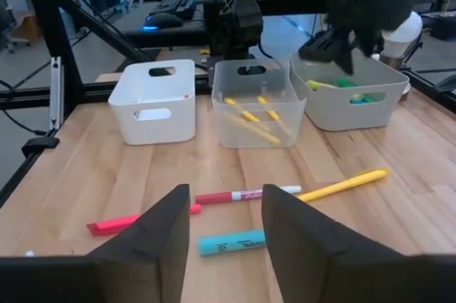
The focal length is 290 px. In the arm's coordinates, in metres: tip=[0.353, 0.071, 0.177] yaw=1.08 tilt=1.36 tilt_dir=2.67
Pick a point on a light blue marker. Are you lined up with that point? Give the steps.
Light blue marker: at (222, 243)
Going straight down, the gripper lands: below the picture
Gap right in the picture ~ -0.001 m
Gap up in the picture ~ 0.119 m
Picture right, in the arm's axes = (cos(yaw), sin(yaw)) = (cos(1.08), sin(1.08)) = (0.471, 0.882)
Picture up, in the arm's axes = (-sin(yaw), cos(yaw)) = (-0.882, 0.471)
Move = gap right * picture right + gap up * picture up = -0.001 * (0.471, 0.882) + 0.119 * (-0.882, 0.471) = (-0.105, 0.055) m
Target = tip + move = (0.353, 0.071) + (-0.105, 0.055) = (0.248, 0.126) m
Length of the move = sqrt((-0.105)**2 + 0.055**2) = 0.119 m
Lined up (within 0.02 m)? 0.119 >= 0.02, so no
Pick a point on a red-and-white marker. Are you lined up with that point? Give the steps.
Red-and-white marker: at (219, 197)
Going straight down, the gripper lands: below the picture
Gap right in the picture ~ 0.000 m
Gap up in the picture ~ 0.194 m
Picture right, in the arm's axes = (cos(yaw), sin(yaw)) = (cos(1.08), sin(1.08)) = (0.471, 0.882)
Picture up, in the arm's axes = (-sin(yaw), cos(yaw)) = (-0.882, 0.471)
Move = gap right * picture right + gap up * picture up = 0.000 * (0.471, 0.882) + 0.194 * (-0.882, 0.471) = (-0.171, 0.091) m
Target = tip + move = (0.353, 0.071) + (-0.171, 0.091) = (0.182, 0.162) m
Length of the move = sqrt((-0.171)**2 + 0.091**2) = 0.194 m
Lined up (within 0.02 m)? 0.194 >= 0.02, so no
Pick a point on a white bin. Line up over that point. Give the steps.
White bin: at (336, 114)
Going straight down, the gripper lands: below the picture
Gap right in the picture ~ 0.191 m
Gap up in the picture ~ 0.332 m
Picture right, in the arm's axes = (cos(yaw), sin(yaw)) = (cos(1.08), sin(1.08)) = (0.471, 0.882)
Picture up, in the arm's axes = (-sin(yaw), cos(yaw)) = (-0.882, 0.471)
Move = gap right * picture right + gap up * picture up = 0.191 * (0.471, 0.882) + 0.332 * (-0.882, 0.471) = (-0.203, 0.325) m
Target = tip + move = (0.353, 0.071) + (-0.203, 0.325) = (0.150, 0.396) m
Length of the move = sqrt((-0.203)**2 + 0.325**2) = 0.383 m
Already lined up (within 0.02 m)? 0.383 >= 0.02, so no
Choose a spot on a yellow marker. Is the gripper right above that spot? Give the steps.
Yellow marker: at (368, 176)
Going straight down, the gripper lands: below the picture
Gap right in the picture ~ 0.193 m
Gap up in the picture ~ 0.214 m
Picture right, in the arm's axes = (cos(yaw), sin(yaw)) = (cos(1.08), sin(1.08)) = (0.471, 0.882)
Picture up, in the arm's axes = (-sin(yaw), cos(yaw)) = (-0.882, 0.471)
Move = gap right * picture right + gap up * picture up = 0.193 * (0.471, 0.882) + 0.214 * (-0.882, 0.471) = (-0.098, 0.271) m
Target = tip + move = (0.353, 0.071) + (-0.098, 0.271) = (0.255, 0.342) m
Length of the move = sqrt((-0.098)**2 + 0.271**2) = 0.288 m
Lined up (within 0.02 m)? 0.288 >= 0.02, so no
